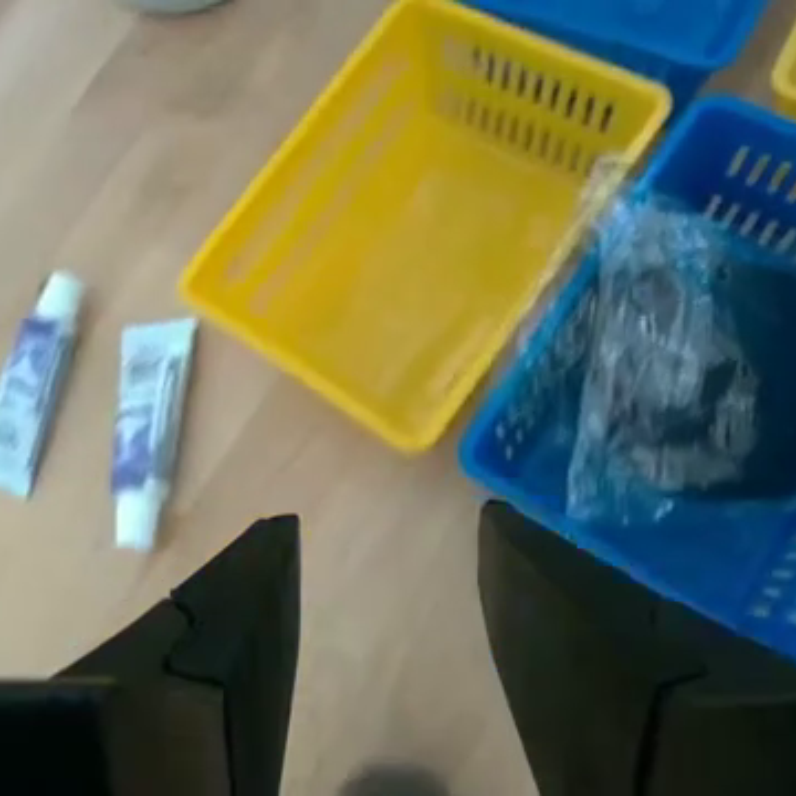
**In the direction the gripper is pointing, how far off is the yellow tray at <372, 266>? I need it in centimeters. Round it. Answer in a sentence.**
Ignoring sideways offset, the yellow tray at <372, 266> is ahead of the fingertips along the gripper's axis by 21 cm.

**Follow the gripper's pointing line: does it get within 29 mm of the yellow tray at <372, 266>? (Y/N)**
Y

